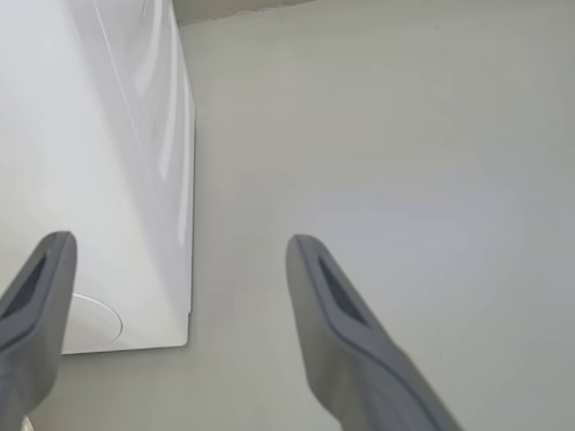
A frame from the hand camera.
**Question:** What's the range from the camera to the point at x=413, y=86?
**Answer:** Its depth is about 794 mm.

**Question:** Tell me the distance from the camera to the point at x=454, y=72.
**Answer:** Approximately 809 mm.

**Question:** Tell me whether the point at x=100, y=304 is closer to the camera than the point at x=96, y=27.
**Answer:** No

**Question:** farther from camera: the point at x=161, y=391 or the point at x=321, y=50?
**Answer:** The point at x=321, y=50 lies farther out.

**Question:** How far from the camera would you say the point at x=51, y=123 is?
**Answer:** Maybe 310 mm.

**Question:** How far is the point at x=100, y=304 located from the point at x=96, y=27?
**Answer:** I'd say 262 mm.

